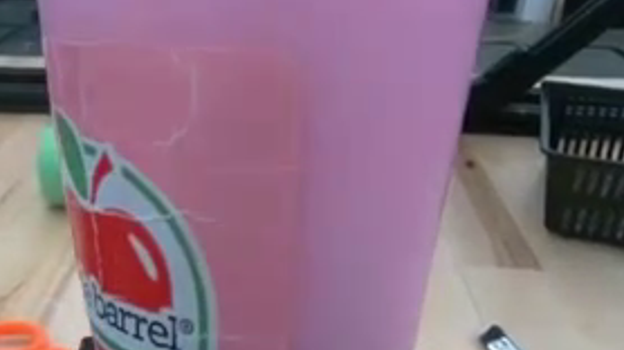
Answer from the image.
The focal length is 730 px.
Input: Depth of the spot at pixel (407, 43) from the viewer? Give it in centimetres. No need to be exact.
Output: 6 centimetres.
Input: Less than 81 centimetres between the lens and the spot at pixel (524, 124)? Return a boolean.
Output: True
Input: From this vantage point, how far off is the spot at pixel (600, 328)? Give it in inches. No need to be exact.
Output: 14 inches.
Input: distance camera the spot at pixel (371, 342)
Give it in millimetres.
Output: 70 millimetres.
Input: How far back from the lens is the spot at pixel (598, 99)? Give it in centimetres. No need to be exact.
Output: 55 centimetres.
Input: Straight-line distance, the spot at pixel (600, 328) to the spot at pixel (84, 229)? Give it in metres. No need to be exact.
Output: 0.33 metres.
